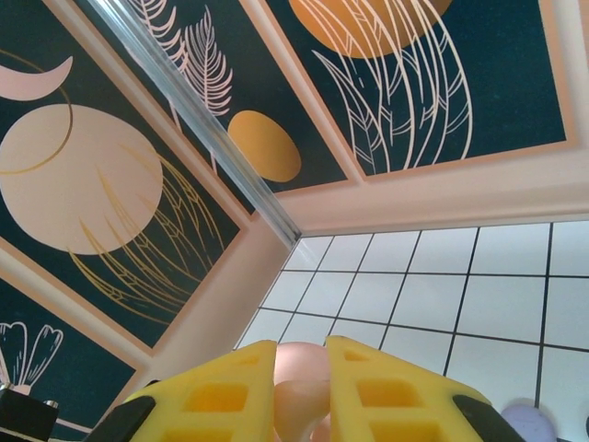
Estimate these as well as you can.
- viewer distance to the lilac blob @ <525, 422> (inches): 14.2
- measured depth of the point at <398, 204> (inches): 27.5
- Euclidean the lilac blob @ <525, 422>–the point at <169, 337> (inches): 22.7
